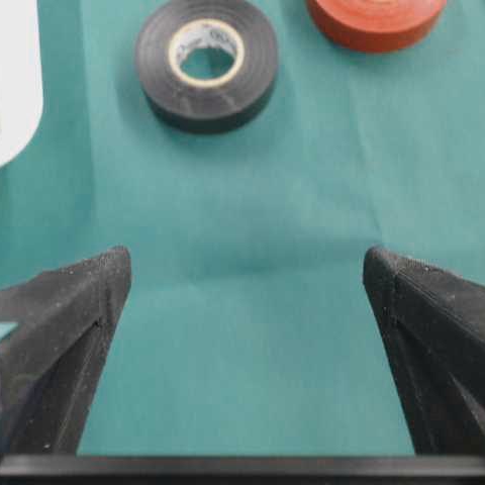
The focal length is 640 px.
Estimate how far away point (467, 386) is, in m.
0.102
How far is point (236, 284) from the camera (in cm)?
30.0
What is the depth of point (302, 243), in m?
0.305
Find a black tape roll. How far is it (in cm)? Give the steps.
Position in the image: (217, 105)
Edges: (136, 66), (277, 66)
Apparent span = 277 − 136 = 141 px
True span ≈ 6.8 cm
Distance = focal length × true span ÷ apparent span = 640 × 6.8 ÷ 141 = 30.9 cm
